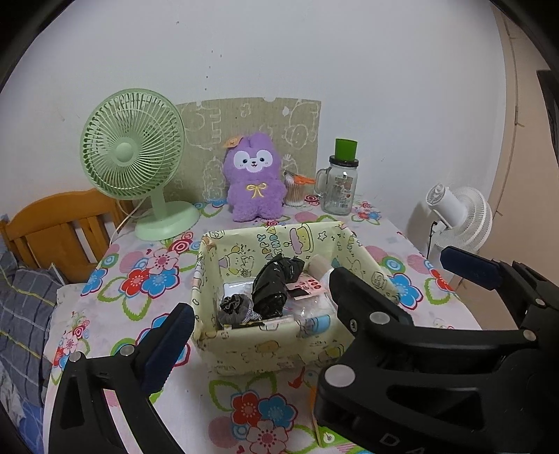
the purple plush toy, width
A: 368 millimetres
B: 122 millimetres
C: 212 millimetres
B: 122 millimetres
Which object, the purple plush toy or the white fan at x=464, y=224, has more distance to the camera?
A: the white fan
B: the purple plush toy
A: the white fan
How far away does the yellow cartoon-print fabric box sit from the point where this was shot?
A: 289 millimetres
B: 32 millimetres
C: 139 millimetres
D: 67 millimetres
A: 289 millimetres
